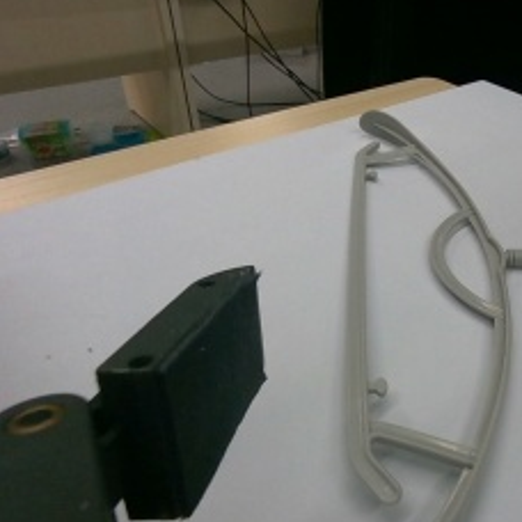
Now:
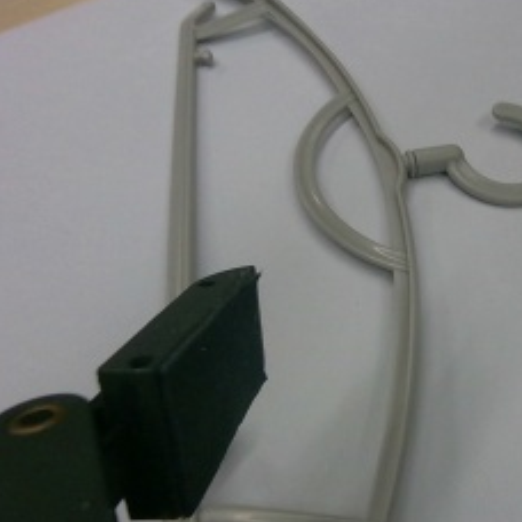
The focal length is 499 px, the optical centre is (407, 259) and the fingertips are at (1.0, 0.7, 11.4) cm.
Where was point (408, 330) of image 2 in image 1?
[503, 355]
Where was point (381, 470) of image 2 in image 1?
[481, 426]
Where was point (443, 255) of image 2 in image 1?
out of view
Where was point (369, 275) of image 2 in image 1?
[479, 322]
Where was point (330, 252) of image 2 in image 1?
[452, 303]
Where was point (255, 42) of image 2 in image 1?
[405, 171]
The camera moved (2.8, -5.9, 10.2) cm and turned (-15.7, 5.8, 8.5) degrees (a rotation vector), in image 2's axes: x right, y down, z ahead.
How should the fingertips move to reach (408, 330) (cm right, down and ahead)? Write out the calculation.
Match in image 1: (503, 355)
Lens distortion: small
Without the rotation = (503, 355) rotated by (15.7, -5.8, -8.5) degrees = (453, 206)
Shift in y = 206 − 330 = -124 px
Pixels from centre = 206 − 259 = -53 px
Depth = (focal length × move down − pixels from centre × move ahead) ÷ shift = (499 × (-5.9) − (-53) × 10.2) ÷ (-124) = (-2944.1 − (-540.6)) ÷ (-124) = -2403.5 ÷ (-124) = 19.4 cm
Right of the camera = (x − centre x) × depth ÷ focal length = (408 − 407) × 19.4 ÷ 499 = 0.0 cm
Down from the camera = (y − centre y) × depth ÷ focal length = (330 − 259) × 19.4 ÷ 499 = 2.8 cm
From the fingertips = (right, down, depth) − fingertips = (0.0, 2.8, 19.4) − (1.0, 0.7, 11.4) = (-1.0, 2.1, 8.0) cm
Would closing now pinch that exact spot? no
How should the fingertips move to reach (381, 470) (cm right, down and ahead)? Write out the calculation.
Match in image 1: (481, 426)
Lens distortion: small
Without the rotation = (481, 426) rotated by (15.7, -5.8, -8.5) degrees = (440, 275)
Shift in y = 275 − 470 = -195 px
Pixels from centre = 275 − 259 = 16 px
Depth = (focal length × move down − pixels from centre × move ahead) ÷ shift = (499 × (-5.9) − 16 × 10.2) ÷ (-195) = (-2944.1 − 163.2) ÷ (-195) = -3107.3 ÷ (-195) = 15.9 cm
Right of the camera = (x − centre x) × depth ÷ focal length = (381 − 407) × 15.9 ÷ 499 = -0.8 cm
Down from the camera = (y − centre y) × depth ÷ focal length = (470 − 259) × 15.9 ÷ 499 = 6.7 cm
From the fingertips = (right, down, depth) − fingertips = (-0.8, 6.7, 15.9) − (1.0, 0.7, 11.4) = (-1.8, 6.0, 4.5) cm
Would closing now pinch that exact spot? no
